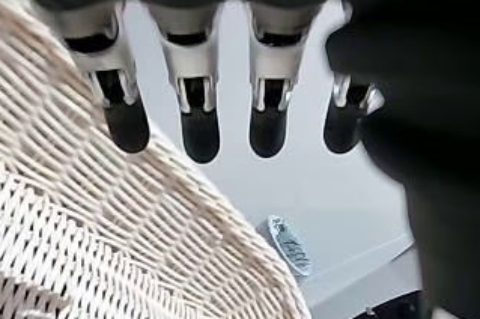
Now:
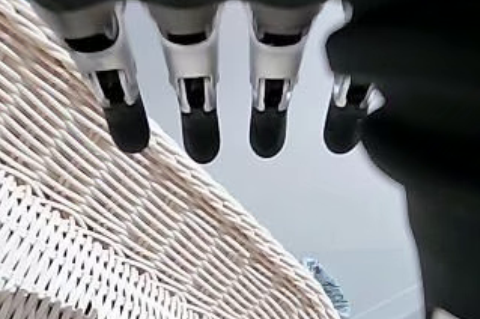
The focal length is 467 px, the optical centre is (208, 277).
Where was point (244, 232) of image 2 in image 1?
[218, 215]
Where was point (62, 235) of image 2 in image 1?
[37, 214]
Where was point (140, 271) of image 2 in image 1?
[114, 249]
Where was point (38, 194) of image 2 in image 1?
[11, 170]
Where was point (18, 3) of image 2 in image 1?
out of view
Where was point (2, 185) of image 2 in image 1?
out of view
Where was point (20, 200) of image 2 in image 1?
out of view
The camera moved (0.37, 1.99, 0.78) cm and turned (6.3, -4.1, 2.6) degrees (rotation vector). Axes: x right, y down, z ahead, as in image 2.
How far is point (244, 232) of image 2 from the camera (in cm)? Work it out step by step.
Same point in image 1: (218, 215)
Lens distortion: small
Without the rotation = (218, 215) rotated by (-6.3, 4.1, -2.6) degrees = (250, 265)
Parallax in y = 265 - 232 = 33 px
Pixels from centre = 265 - 277 = -12 px
Depth = (focal length * move down - pixels from centre * move ahead) / parallax = (467 * 1.99 - (-12) * 0.78) / 33 = (929.33 - (-9.36)) / 33 = 938.69 / 33 = 28.4 cm
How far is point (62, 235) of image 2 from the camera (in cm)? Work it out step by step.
Same point in image 1: (37, 214)
Lens distortion: small
Without the rotation = (37, 214) rotated by (-6.3, 4.1, -2.6) degrees = (74, 273)
Parallax in y = 273 - 235 = 38 px
Pixels from centre = 273 - 277 = -4 px
Depth = (focal length * move down - pixels from centre * move ahead) / parallax = (467 * 1.99 - (-4) * 0.78) / 38 = (929.33 - (-3.12)) / 38 = 932.45 / 38 = 24.5 cm
